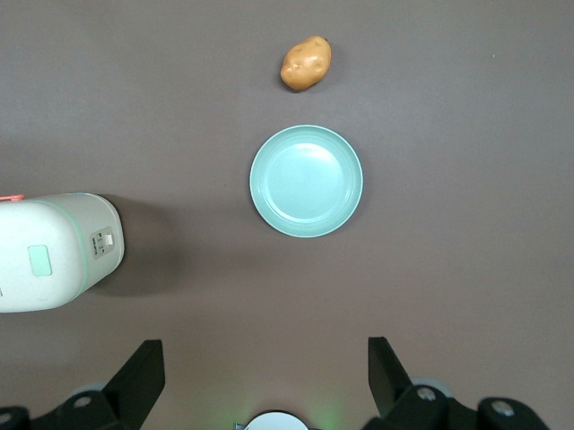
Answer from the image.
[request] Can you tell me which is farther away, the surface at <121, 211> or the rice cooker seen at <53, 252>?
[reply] the surface at <121, 211>
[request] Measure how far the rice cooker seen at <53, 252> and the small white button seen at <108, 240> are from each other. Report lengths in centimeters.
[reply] Close to 10.9 centimeters.
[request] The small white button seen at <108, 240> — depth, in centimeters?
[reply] The small white button seen at <108, 240> sits about 58.1 centimeters away.
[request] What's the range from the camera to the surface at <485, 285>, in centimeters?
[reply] Estimated at 65.8 centimeters.
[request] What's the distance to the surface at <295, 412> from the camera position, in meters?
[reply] 0.712 meters from the camera.
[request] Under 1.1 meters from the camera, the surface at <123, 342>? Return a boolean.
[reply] True
